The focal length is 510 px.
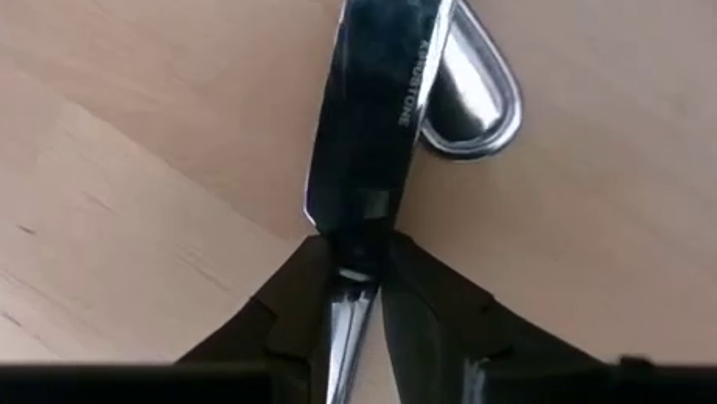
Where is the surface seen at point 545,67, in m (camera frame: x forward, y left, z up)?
(0.102, -0.037, 0.027)

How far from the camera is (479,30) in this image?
0.099 m

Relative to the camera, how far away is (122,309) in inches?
4.73

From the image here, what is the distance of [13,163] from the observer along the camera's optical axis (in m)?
0.109

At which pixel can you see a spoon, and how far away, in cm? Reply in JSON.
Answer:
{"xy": [468, 89], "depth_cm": 10.3}

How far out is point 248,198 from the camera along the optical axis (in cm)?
11.1

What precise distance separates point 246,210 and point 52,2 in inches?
2.39

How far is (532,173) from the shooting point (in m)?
0.109

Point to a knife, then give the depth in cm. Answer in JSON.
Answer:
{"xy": [377, 78], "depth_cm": 9.5}

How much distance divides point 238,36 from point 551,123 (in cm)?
6.7

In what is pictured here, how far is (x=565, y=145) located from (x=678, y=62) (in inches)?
1.02

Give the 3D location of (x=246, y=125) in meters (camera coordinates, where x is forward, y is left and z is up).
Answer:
(0.106, 0.024, 0.017)

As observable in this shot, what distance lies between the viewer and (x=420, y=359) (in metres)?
0.079

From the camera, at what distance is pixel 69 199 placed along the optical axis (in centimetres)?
11.2

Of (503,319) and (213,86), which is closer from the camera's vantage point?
(503,319)

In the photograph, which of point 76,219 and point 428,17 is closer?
point 428,17

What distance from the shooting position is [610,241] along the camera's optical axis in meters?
0.114

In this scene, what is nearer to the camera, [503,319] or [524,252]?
[503,319]

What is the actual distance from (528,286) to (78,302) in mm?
106
